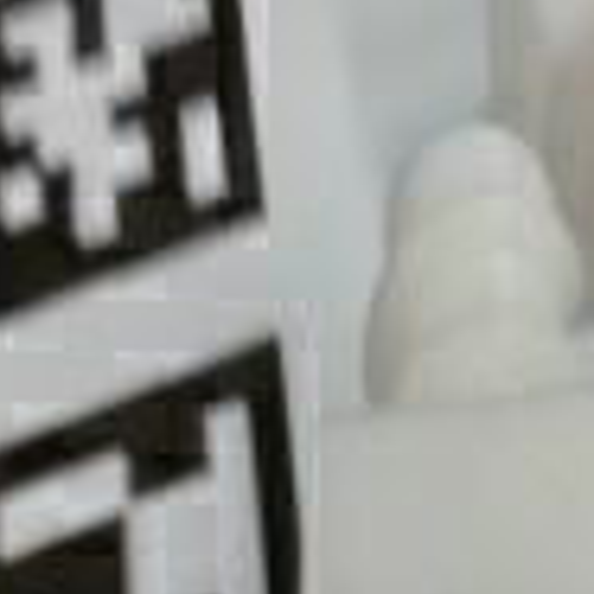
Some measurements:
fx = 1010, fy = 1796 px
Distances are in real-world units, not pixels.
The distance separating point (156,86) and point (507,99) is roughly 6cm.
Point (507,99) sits 15cm from the camera.
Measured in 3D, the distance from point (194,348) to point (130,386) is 1cm.
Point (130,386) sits 15cm from the camera.
